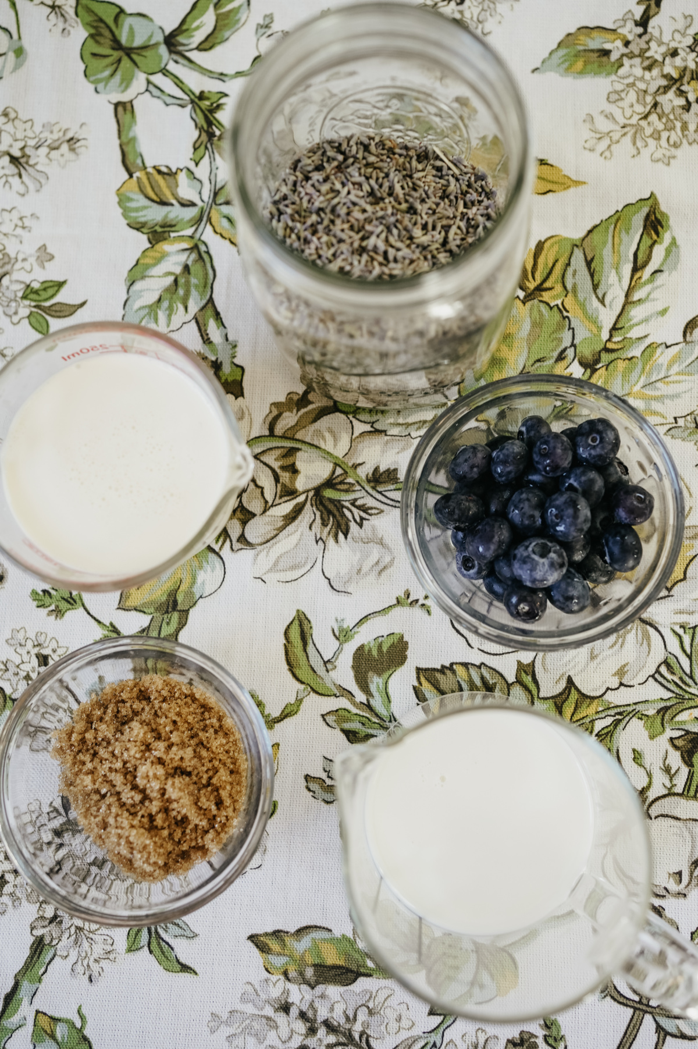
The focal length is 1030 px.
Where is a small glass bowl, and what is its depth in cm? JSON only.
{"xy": [560, 415], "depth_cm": 40.0}
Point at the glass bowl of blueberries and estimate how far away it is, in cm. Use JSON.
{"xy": [542, 513], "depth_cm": 36.2}
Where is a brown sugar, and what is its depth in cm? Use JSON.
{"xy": [154, 773], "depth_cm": 37.5}
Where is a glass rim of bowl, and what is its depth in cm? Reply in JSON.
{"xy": [517, 632], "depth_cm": 37.5}
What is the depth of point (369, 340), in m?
0.33
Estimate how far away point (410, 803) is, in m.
0.38
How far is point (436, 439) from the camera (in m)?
0.39
